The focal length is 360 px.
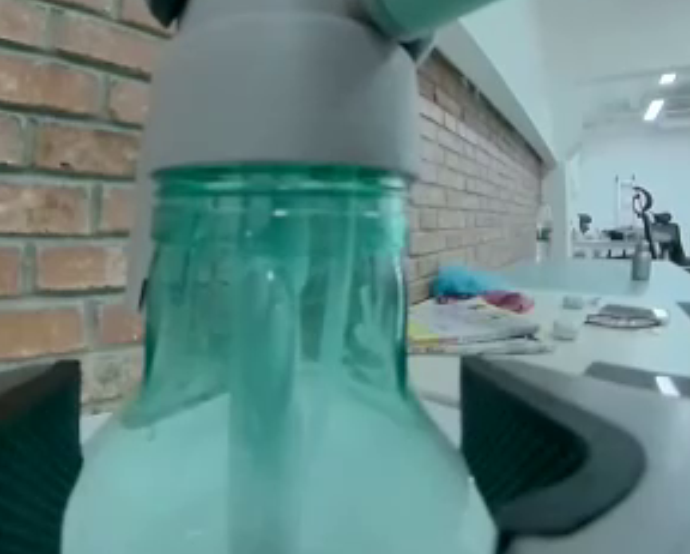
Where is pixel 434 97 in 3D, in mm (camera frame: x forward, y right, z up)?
(920, 264, 483)

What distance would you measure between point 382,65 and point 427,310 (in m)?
0.697

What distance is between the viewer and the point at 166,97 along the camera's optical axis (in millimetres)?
67

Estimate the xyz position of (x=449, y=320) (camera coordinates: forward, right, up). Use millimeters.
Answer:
(677, 189, -81)

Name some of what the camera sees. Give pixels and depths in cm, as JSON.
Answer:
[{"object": "light spray bottle", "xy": [281, 274], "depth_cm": 7.3}]

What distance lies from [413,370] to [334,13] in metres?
0.509

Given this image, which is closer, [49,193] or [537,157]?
[49,193]

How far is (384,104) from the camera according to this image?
72 millimetres

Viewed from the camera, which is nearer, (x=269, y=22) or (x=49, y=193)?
(x=269, y=22)

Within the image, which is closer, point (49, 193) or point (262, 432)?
point (262, 432)

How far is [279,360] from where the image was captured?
0.076 metres

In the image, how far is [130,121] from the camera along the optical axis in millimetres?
306

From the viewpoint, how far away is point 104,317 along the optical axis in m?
0.320

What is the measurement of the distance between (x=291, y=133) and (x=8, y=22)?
0.365 metres

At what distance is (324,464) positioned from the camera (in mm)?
81

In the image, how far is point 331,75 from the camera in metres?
0.065

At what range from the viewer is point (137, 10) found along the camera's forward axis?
281 millimetres

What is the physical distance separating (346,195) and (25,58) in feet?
1.177
